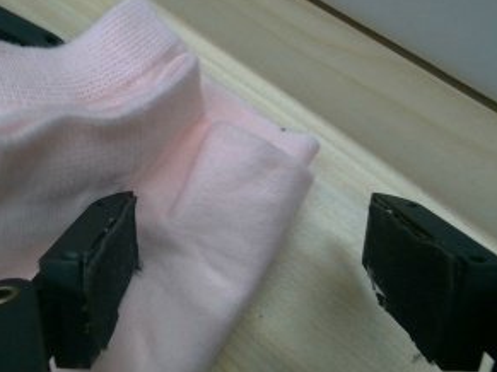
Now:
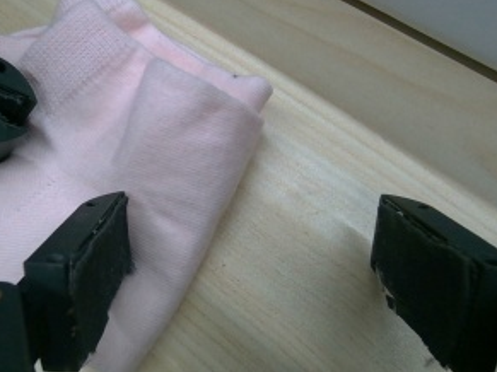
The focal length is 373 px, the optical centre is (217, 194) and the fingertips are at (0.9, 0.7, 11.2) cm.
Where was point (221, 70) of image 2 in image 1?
[268, 121]
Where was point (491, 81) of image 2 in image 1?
out of view
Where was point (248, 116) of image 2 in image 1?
[303, 175]
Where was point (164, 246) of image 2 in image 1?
[213, 300]
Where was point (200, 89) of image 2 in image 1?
[258, 147]
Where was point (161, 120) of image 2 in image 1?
[219, 174]
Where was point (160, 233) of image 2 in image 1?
[210, 286]
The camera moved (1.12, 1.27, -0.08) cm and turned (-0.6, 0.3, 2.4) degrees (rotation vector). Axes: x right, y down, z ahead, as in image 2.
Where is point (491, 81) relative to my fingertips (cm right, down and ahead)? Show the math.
Match in image 1: out of view, so can't triangulate
Depth by eye ≈ 12.7 cm
Right of the camera = (x - centre x) × depth / focal length = (491 - 217) × 12.7 / 373 = 9.3 cm
Down from the camera = (y - centre y) × depth / focal length = (81 - 194) × 12.7 / 373 = -3.8 cm
Offset = (right, down, depth) - fingertips = (9.3, -3.8, 12.7) - (0.9, 0.7, 11.2) = (8.4, -4.5, 1.5) cm
Is that point where the fingertips would close? no
